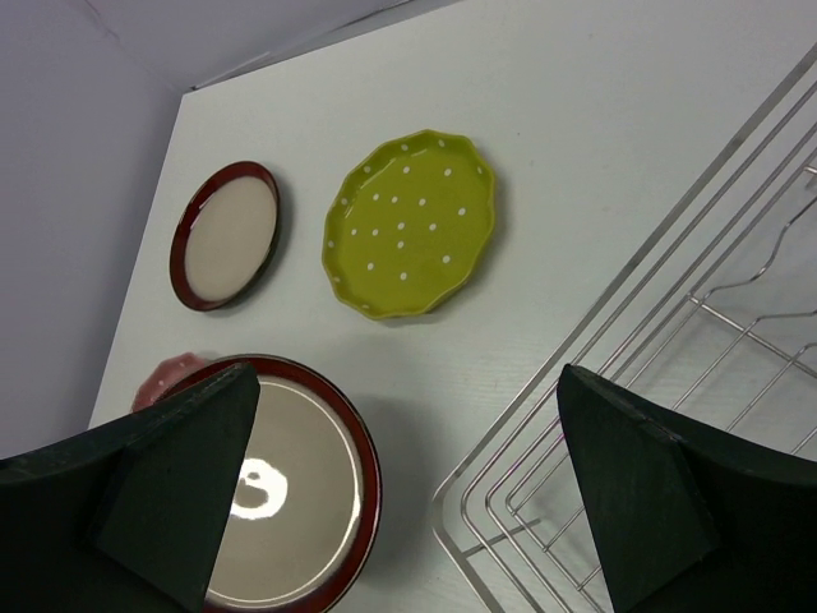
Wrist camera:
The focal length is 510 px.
Which side of the rack at column 707, row 332 would you tap to send it away from the middle of the picture, right or left?

Left.

To retreat from the rack at column 707, row 332, should a gripper at the image's centre head left or right in the picture?

Left.

